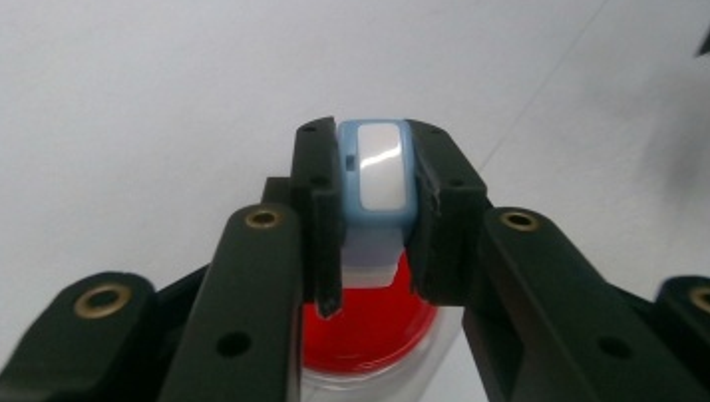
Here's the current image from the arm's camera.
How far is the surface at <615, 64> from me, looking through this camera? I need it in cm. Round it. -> Estimated at 29 cm.
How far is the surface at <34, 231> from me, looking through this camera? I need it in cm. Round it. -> Estimated at 16 cm.
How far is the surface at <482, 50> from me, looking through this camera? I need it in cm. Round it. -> Estimated at 28 cm.
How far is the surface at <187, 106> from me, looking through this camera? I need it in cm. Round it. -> Estimated at 21 cm.
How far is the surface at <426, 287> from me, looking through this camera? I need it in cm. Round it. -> Estimated at 9 cm.
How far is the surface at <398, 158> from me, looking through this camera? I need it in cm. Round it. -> Estimated at 10 cm.
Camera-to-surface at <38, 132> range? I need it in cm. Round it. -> I'd say 19 cm.
